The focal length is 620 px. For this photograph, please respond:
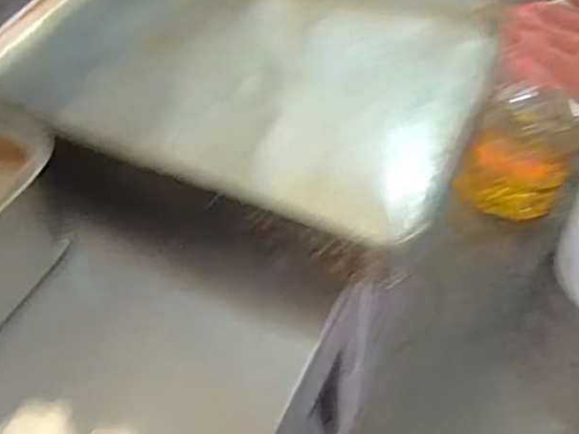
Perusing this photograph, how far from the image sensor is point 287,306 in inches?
26.83

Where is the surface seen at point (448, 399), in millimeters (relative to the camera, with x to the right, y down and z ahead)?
(329, 378, 1318)

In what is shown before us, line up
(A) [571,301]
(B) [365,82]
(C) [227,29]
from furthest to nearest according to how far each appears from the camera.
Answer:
(A) [571,301] → (C) [227,29] → (B) [365,82]

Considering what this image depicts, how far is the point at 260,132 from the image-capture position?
69.2cm

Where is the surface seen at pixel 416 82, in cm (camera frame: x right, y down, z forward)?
(15.2, -16.1, 73.7)

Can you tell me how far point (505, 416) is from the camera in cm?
130.7

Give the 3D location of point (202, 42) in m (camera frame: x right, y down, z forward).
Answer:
(-0.116, -0.233, 0.808)

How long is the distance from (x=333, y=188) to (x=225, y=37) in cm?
30.4

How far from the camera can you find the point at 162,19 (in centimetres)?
83.4

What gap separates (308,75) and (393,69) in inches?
4.15

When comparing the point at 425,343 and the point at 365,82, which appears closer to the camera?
the point at 365,82

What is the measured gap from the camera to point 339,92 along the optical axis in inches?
29.22

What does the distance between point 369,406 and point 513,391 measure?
0.301 meters

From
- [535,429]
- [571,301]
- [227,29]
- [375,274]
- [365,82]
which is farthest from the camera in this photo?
[571,301]

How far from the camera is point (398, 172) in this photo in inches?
25.85

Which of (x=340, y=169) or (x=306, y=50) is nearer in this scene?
(x=340, y=169)

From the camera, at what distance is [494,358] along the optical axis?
133.2cm

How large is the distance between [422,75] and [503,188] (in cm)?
91.2

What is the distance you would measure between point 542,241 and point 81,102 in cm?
121.0

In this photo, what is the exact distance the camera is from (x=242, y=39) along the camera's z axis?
0.818m

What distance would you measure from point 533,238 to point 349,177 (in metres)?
1.059

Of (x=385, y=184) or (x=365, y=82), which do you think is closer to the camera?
(x=385, y=184)

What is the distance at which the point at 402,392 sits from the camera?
131.2 cm
